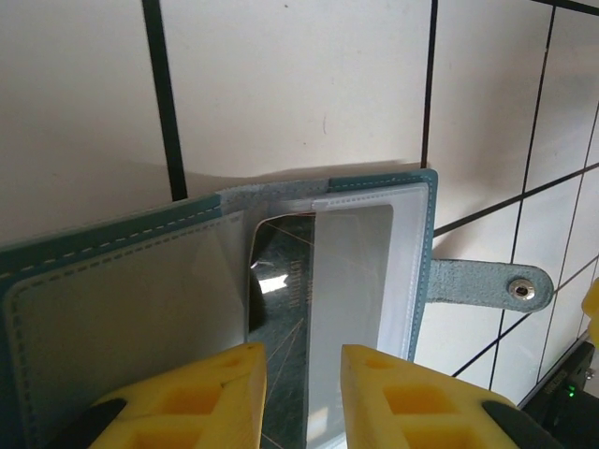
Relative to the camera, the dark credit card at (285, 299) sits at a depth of 106 mm.
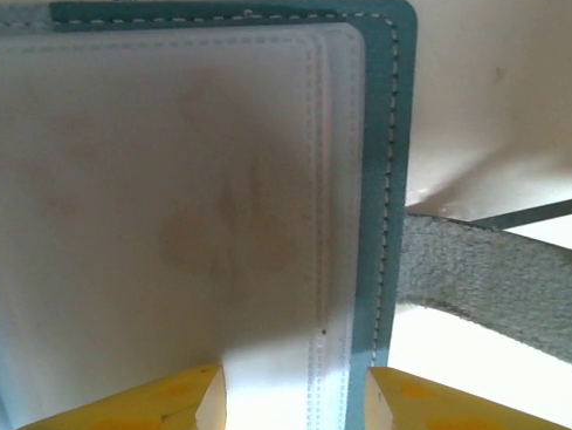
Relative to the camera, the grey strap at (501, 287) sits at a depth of 94 mm.
